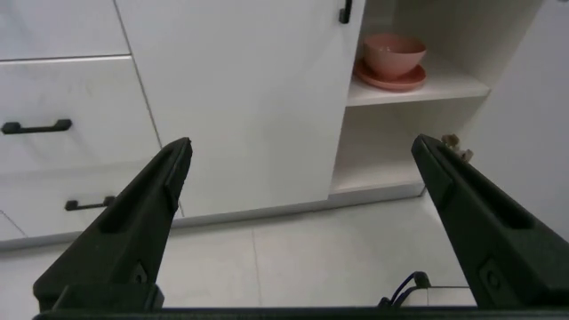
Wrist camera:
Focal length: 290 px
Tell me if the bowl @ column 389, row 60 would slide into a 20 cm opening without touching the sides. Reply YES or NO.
YES
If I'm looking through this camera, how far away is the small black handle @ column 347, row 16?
roughly 46.1 cm
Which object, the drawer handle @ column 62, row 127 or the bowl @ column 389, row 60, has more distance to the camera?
the bowl
